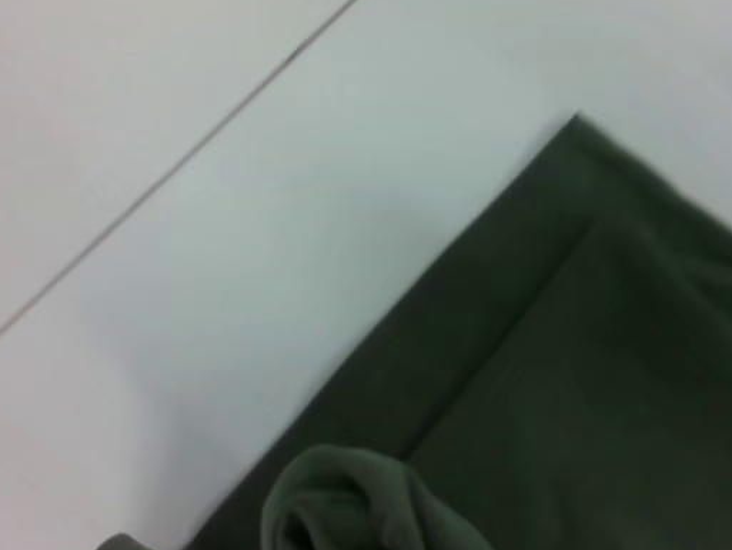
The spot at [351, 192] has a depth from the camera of forty-three centimetres.
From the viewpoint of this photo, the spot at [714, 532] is thirty-seven centimetres away.
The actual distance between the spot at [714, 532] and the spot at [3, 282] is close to thirty-four centimetres.
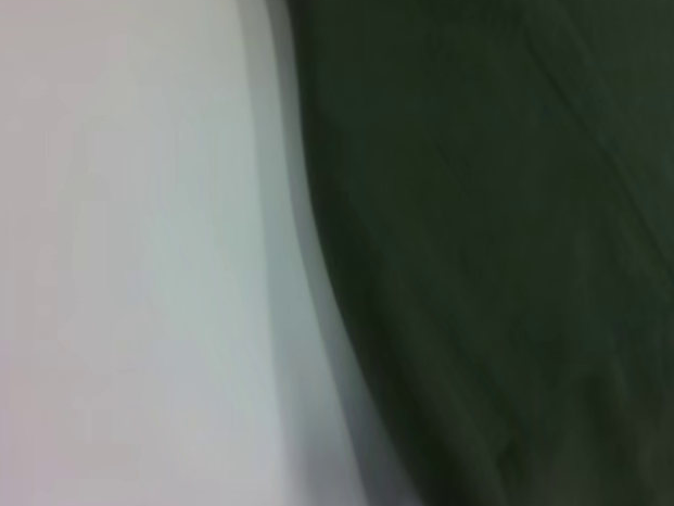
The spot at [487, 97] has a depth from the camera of twenty-three centimetres.
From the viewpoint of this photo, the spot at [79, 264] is seventeen centimetres away.
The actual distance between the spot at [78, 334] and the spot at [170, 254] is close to three centimetres.
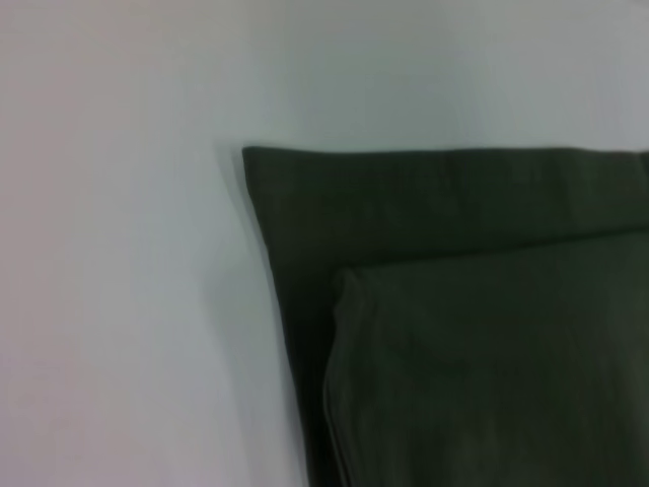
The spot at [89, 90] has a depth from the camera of twenty-four centimetres.
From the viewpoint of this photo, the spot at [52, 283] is twenty-two centimetres away.
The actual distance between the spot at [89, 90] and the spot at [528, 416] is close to twenty-three centimetres.
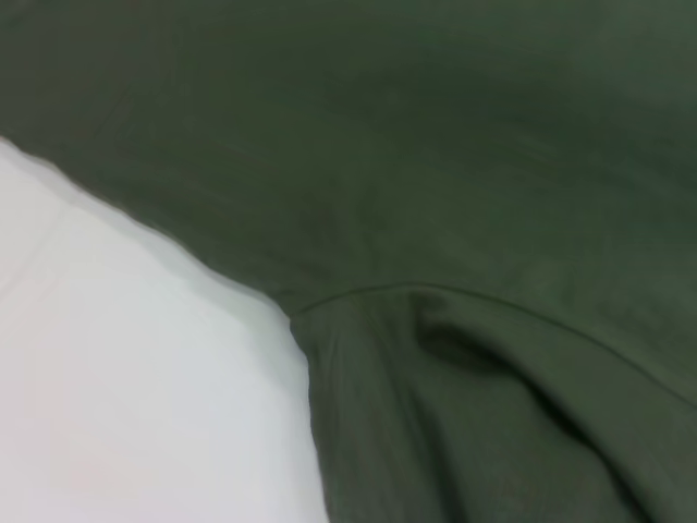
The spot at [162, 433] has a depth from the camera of twenty-nine centimetres.
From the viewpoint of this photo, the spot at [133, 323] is thirty-two centimetres away.
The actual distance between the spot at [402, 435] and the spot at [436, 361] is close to three centimetres.
